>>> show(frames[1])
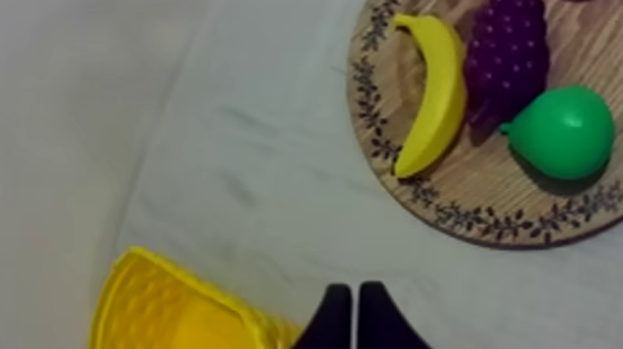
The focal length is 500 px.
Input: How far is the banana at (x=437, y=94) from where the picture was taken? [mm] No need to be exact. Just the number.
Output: 388
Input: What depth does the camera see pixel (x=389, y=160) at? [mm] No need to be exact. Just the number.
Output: 433
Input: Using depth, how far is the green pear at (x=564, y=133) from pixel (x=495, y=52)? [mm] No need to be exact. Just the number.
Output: 85
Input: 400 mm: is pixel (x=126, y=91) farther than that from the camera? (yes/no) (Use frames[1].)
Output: yes
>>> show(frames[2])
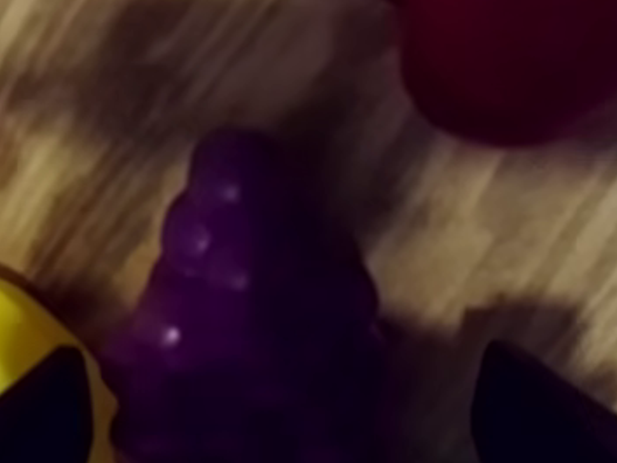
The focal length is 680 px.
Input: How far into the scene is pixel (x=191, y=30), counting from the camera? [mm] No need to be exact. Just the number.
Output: 144
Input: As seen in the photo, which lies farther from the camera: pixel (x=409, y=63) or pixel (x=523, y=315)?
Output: pixel (x=523, y=315)
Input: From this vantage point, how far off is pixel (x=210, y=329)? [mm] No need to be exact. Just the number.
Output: 112
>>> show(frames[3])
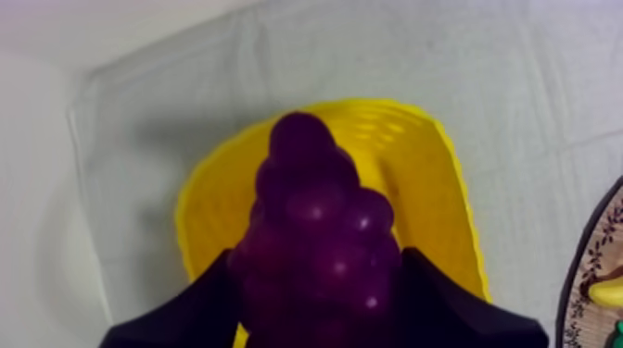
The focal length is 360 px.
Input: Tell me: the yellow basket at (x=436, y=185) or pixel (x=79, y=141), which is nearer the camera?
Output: yellow basket at (x=436, y=185)
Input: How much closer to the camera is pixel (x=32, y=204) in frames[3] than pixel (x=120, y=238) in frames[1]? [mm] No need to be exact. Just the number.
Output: 329
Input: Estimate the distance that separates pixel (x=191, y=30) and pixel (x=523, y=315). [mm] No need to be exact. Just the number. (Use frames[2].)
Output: 104
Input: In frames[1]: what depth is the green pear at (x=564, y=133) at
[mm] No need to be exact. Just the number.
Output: 306
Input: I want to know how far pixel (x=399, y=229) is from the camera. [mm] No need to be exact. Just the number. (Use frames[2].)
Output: 157
